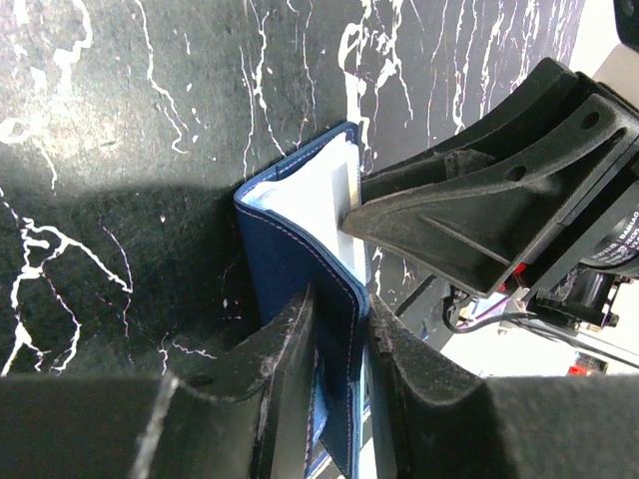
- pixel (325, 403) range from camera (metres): 0.153
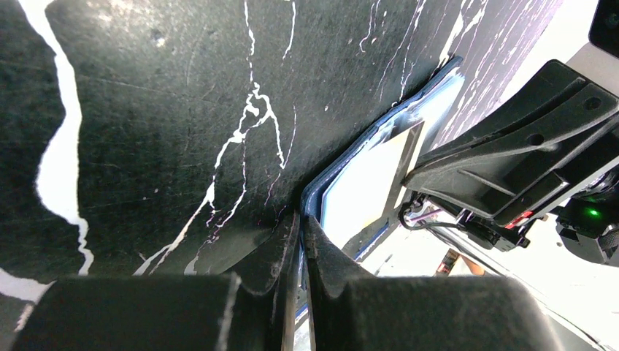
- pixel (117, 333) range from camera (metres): 0.030
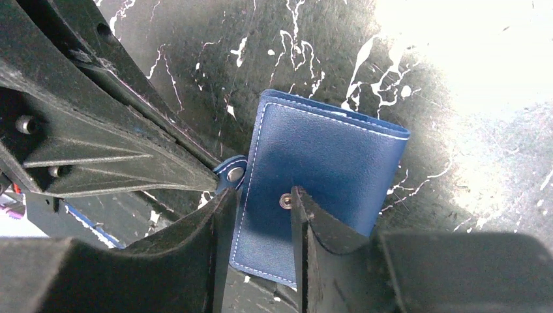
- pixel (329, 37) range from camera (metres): 0.140
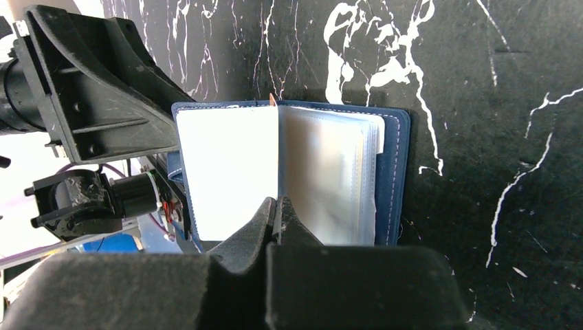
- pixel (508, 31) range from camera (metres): 0.093
